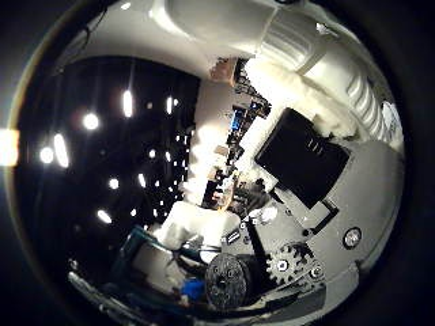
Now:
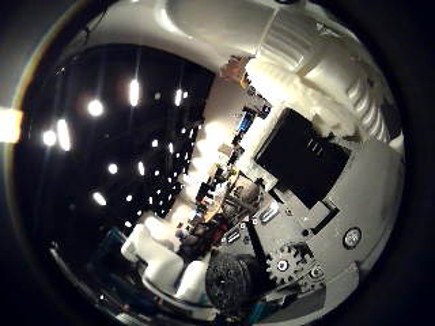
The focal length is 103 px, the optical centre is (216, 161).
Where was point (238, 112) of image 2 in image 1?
[228, 111]
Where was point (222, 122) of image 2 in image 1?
[214, 124]
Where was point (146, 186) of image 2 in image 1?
[148, 199]
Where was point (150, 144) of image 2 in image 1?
[147, 155]
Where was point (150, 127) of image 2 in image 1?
[145, 136]
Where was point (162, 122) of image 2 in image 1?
[156, 132]
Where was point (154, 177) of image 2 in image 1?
[155, 188]
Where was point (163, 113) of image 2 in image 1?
[157, 122]
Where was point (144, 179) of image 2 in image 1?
[146, 192]
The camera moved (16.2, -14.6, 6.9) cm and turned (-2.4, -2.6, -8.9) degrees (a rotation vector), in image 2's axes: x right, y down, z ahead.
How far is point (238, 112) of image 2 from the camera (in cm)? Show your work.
In image 1: (228, 111)
Lens distortion: small
With the camera's turn undone = (228, 111) rotated by (2.4, 2.6, 8.9) degrees = (241, 108)
Parallax in y = 108 - 112 = -4 px, too small to triangulate
Depth: about 509.3 cm
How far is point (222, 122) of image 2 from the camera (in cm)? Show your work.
In image 1: (214, 124)
Lens distortion: small
With the camera's turn undone = (214, 124) rotated by (2.4, 2.6, 8.9) degrees = (225, 120)
Parallax in x = 225 - 222 = 3 px, too small to triangulate
Depth: about 577.3 cm
